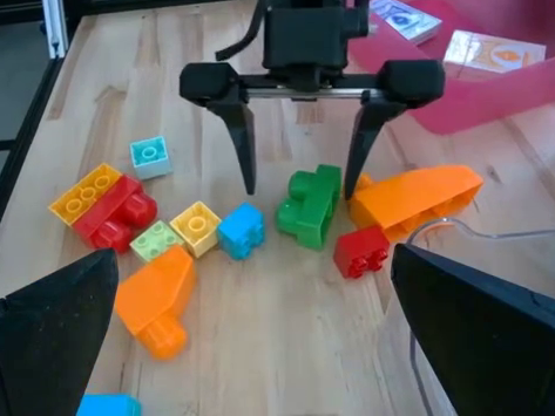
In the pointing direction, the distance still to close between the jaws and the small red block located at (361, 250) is 0.144 m.
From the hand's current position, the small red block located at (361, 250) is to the right.
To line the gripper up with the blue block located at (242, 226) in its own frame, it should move 0.001 m left and 0.061 m down.
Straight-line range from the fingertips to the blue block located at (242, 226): 0.178 m.
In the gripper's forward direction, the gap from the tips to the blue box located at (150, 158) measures 0.248 m.
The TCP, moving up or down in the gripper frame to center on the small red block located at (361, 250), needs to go 0.069 m down.
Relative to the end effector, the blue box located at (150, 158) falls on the left.
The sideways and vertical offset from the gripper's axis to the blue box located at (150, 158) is 0.082 m left and 0.030 m down.
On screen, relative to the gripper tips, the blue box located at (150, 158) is higher.
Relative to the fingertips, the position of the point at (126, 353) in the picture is lower.
